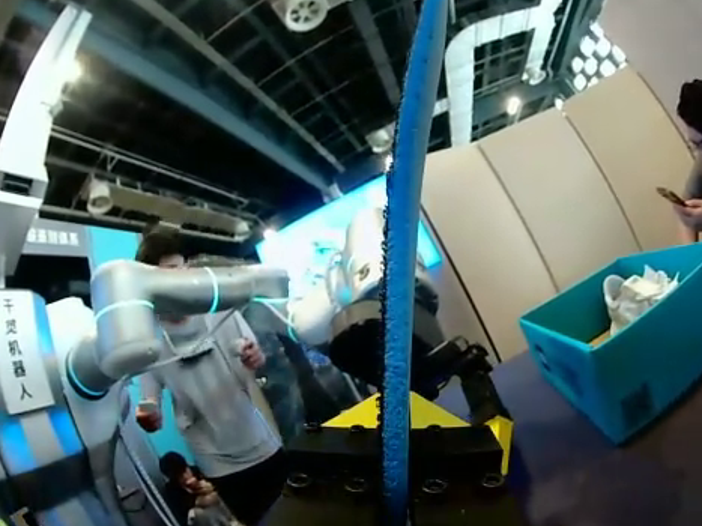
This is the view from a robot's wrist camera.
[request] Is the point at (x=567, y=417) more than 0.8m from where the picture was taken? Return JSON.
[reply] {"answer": false}
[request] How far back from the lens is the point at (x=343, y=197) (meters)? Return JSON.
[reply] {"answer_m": 1.97}
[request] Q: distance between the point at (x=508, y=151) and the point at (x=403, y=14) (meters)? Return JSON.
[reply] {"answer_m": 3.46}
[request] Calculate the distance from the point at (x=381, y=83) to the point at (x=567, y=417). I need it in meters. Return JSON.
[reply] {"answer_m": 5.99}
